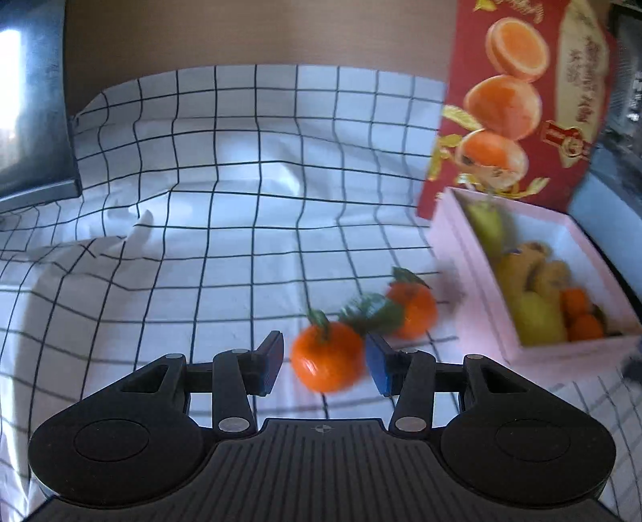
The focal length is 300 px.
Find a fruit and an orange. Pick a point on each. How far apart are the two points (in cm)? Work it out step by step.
Fruit: pixel (516, 47), depth ≈ 19.5 cm
Orange: pixel (417, 301), depth ≈ 21.4 cm
Difference across the image ≈ 27.7 cm
Depth difference = 21.4 - 19.5 = 1.9 cm
Straight-line distance = sqrt(difference across the image^2 + depth difference^2) = sqrt(27.7^2 + 1.9^2) = 27.8 cm
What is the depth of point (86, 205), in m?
0.277
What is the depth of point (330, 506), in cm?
3.7
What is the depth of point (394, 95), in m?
0.319
